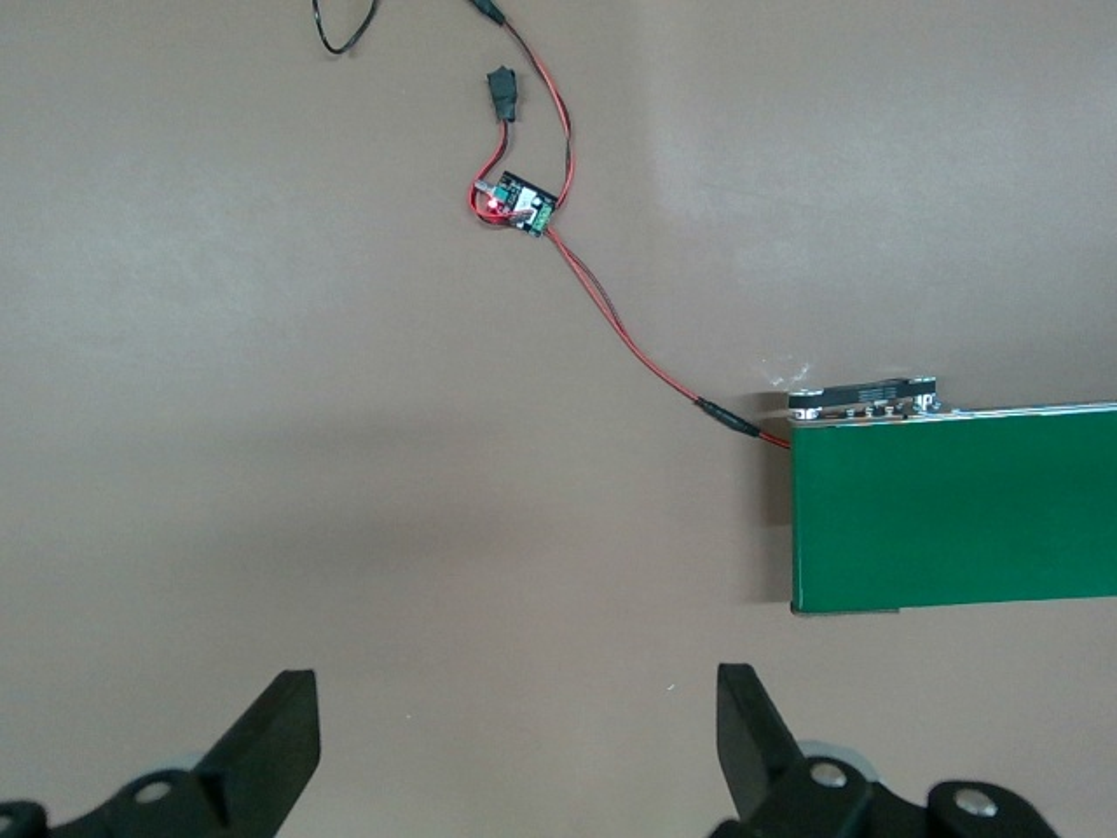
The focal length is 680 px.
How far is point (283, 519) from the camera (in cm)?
61.0
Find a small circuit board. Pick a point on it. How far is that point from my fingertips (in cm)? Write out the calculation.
Where the fingertips would meet: at (521, 682), depth ≈ 16.4 cm
Small circuit board: at (520, 199), depth ≈ 54.1 cm
Ahead = object depth - fingertip depth = 54.1 - 16.4 = 37.7 cm
Right of the fingertips ≈ -2.4 cm
Down from the fingertips ≈ -24.4 cm
Distance = √(ahead² + right² + down²) = √(37.7² + (-2.4)² + (-24.4)²) = 45.0 cm
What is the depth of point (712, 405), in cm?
57.2
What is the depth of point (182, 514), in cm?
61.3
